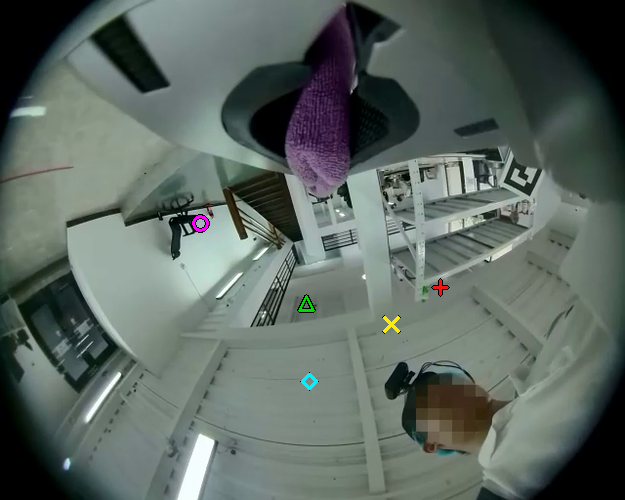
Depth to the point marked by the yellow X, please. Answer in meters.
approx. 1.64 meters
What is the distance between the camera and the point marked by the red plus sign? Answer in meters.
approx. 1.74 meters
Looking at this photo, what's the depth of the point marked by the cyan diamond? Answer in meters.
approx. 1.31 meters
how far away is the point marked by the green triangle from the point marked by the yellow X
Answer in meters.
approx. 6.28 meters
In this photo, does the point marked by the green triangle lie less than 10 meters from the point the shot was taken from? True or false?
true
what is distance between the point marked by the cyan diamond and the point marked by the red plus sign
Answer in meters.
approx. 2.17 meters
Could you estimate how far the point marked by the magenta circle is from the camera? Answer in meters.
approx. 3.37 meters
